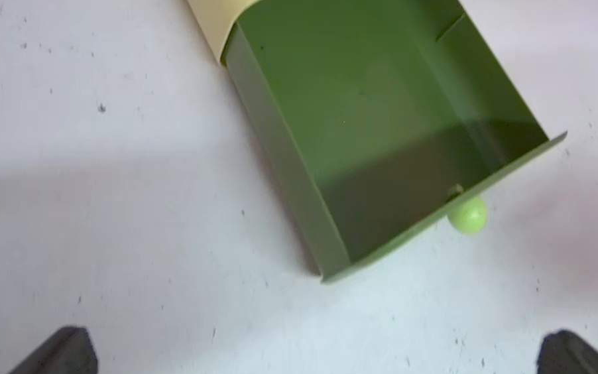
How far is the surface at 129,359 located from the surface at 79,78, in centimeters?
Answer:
14.0 centimeters.
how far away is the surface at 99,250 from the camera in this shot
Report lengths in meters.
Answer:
0.227 meters.
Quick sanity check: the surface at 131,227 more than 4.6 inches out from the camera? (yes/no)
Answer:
Yes.
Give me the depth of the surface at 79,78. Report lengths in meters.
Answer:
0.251 meters.
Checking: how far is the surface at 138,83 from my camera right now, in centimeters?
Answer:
26.3 centimeters.
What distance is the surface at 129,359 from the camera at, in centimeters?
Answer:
21.7 centimeters.
